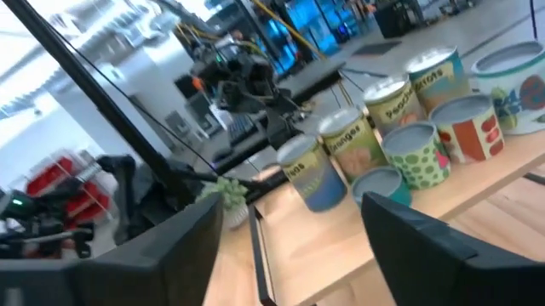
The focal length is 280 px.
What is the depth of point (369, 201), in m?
0.10
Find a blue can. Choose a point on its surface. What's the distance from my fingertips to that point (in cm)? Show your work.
Where the fingertips would meet: pixel (296, 202), depth ≈ 10.9 cm
Blue can: pixel (383, 182), depth ≈ 33.0 cm
Forward = object depth - fingertip depth = 33.0 - 10.9 = 22.1 cm
Right of the fingertips ≈ 12.6 cm
Down from the fingertips ≈ 1.4 cm
Distance = √(forward² + right² + down²) = √(22.1² + 12.6² + 1.4²) = 25.5 cm
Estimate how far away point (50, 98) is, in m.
4.54
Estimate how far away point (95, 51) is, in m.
4.55
